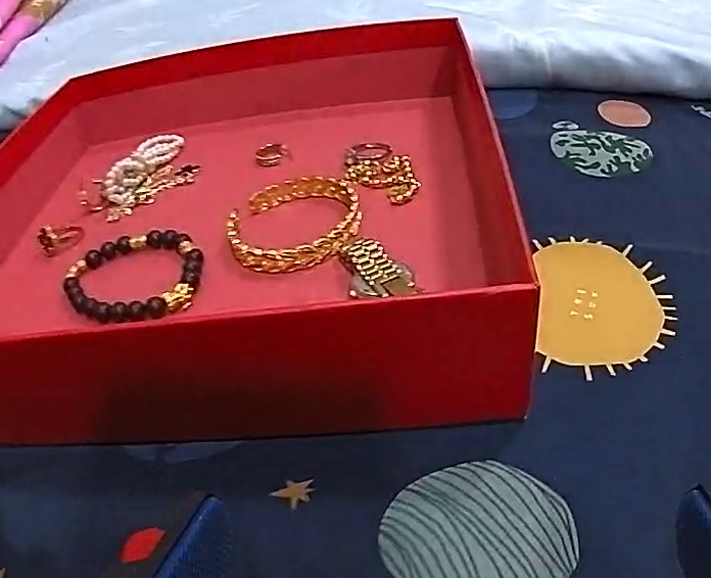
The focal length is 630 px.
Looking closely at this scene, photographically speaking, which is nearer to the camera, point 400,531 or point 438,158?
point 400,531

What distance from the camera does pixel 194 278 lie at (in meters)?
0.242

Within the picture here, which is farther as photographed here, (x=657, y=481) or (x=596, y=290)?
(x=596, y=290)

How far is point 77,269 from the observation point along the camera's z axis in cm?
26.4

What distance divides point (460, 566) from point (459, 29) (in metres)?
0.268

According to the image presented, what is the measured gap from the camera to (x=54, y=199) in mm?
331

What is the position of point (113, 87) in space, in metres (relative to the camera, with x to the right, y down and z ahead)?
(-0.151, -0.123, 0.355)

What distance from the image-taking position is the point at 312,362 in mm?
160

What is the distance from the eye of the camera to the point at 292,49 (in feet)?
1.117

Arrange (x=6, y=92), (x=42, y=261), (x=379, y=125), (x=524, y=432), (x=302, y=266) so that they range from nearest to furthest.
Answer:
(x=524, y=432) < (x=302, y=266) < (x=42, y=261) < (x=379, y=125) < (x=6, y=92)

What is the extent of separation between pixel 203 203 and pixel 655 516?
0.778 ft

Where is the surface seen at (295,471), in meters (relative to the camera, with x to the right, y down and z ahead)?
(-0.018, 0.051, 0.173)

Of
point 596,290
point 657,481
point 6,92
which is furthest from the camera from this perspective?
point 6,92

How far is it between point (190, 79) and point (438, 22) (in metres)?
0.146

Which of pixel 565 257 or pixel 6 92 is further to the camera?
pixel 6 92

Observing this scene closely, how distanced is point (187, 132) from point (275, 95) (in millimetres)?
57

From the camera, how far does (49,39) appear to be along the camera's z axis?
1.618 feet

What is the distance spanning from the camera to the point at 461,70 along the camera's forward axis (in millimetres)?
308

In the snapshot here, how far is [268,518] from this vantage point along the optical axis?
162 millimetres

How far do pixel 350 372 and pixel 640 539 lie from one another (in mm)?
87

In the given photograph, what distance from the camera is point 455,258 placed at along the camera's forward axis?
0.237m

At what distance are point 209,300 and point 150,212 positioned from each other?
8.5cm

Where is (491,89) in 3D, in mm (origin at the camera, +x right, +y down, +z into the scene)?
(77, -118, 354)
